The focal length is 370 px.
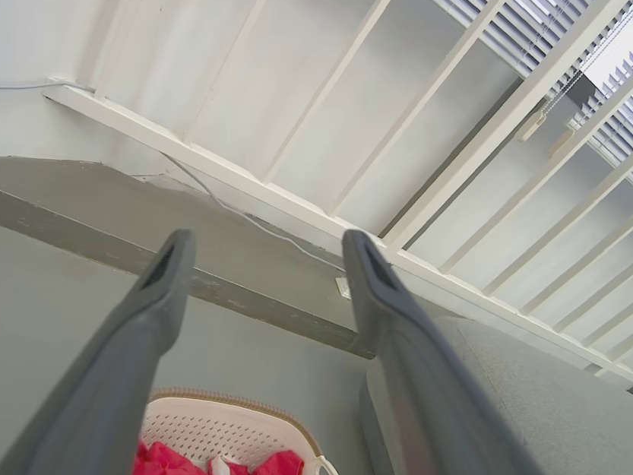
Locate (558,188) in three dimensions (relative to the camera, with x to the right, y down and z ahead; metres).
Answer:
(0.673, -0.140, 1.141)

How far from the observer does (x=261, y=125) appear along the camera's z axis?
0.995 meters

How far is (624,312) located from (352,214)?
96.2cm

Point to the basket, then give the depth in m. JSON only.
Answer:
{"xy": [226, 430], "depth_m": 0.519}

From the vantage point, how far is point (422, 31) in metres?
0.948

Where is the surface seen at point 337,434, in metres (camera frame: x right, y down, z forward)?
(0.040, 0.388, 0.760)

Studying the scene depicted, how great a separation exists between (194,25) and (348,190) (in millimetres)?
503

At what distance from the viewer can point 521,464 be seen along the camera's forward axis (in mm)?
59

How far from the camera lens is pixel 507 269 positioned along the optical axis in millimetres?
1168

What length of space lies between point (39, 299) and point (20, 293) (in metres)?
0.031

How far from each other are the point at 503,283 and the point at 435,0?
2.594 feet

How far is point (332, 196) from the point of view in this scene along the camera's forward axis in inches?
45.86

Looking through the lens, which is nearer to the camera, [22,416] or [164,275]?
[164,275]

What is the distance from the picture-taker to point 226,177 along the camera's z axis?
0.789 m

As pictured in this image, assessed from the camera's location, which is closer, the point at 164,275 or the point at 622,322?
the point at 164,275

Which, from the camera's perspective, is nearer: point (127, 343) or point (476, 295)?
point (127, 343)

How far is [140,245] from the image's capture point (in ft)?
2.281

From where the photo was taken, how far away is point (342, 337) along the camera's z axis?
95.3cm
